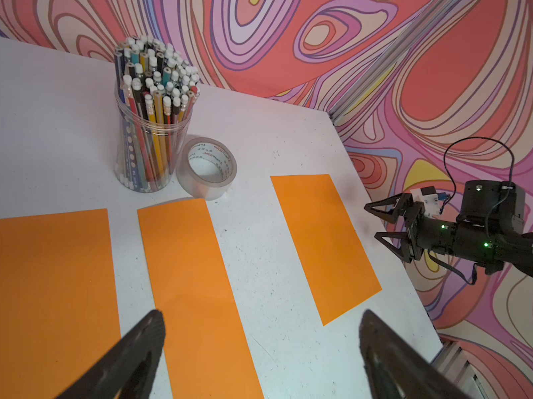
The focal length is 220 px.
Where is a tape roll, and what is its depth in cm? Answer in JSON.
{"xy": [207, 168], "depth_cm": 42.9}
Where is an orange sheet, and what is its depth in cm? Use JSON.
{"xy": [335, 263], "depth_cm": 48.3}
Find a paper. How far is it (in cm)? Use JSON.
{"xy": [209, 360], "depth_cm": 29.5}
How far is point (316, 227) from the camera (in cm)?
50.4
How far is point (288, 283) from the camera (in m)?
0.406
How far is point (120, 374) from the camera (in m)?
0.068
